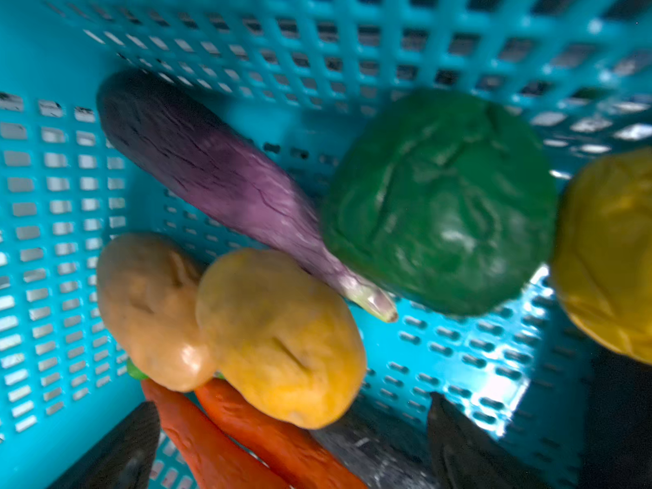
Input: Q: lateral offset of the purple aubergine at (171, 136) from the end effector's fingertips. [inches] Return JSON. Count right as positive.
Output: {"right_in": -1.8}
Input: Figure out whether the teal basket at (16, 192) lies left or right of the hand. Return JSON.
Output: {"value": "left"}
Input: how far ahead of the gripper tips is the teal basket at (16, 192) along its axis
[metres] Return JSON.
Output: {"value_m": 0.063}
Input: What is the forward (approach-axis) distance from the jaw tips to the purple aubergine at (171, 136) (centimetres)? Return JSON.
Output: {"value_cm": 6.3}
